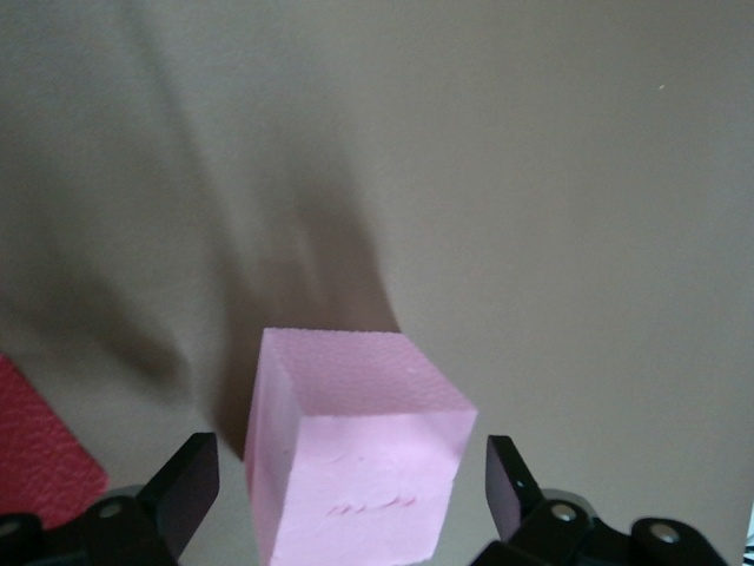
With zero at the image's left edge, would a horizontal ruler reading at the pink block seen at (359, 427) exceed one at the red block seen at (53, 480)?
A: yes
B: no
A
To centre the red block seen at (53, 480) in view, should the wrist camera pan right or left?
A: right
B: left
B
